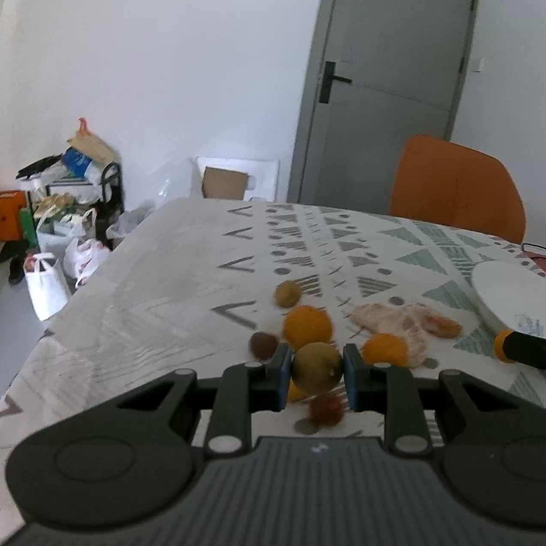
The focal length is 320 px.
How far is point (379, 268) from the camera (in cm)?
39.6
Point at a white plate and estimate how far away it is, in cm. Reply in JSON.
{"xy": [518, 300], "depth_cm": 39.1}
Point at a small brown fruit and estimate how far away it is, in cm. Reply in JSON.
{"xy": [287, 294], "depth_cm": 31.0}
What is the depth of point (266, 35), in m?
1.268
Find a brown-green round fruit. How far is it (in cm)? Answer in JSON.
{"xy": [316, 367], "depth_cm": 12.6}
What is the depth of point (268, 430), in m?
0.200
